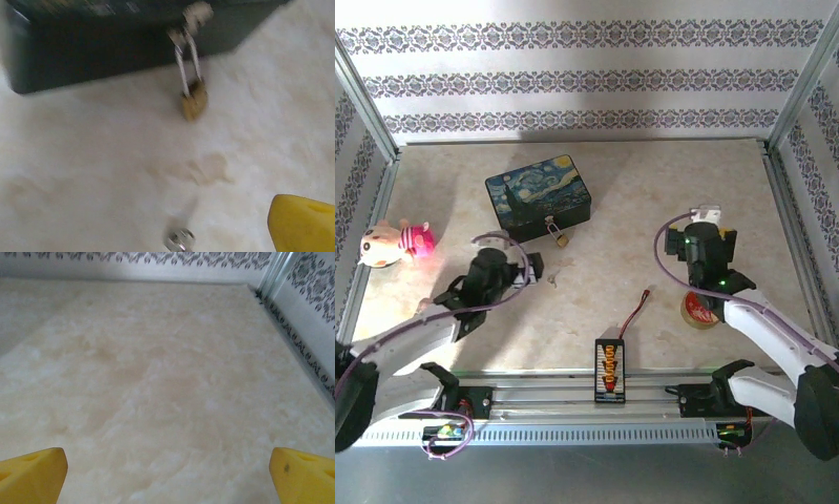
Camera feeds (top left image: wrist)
The approach-axis offset between the TCP and the box seen at (x=131, y=8) is 101 millimetres.
The arm's lateral step to align the jaws with the key seen at (x=183, y=246) is 38 millimetres to the right.
In the photo, the padlock seen at (x=193, y=102) is found to the right of the gripper.
To face the box seen at (x=131, y=8) head-on, the hand should translate 1 millimetre to the right and 50 millimetres up.
From where the picture was taken, the key seen at (x=183, y=246) is about 195 millimetres away.
The approach-axis offset between the TCP and the padlock seen at (x=193, y=102) is 138 millimetres.
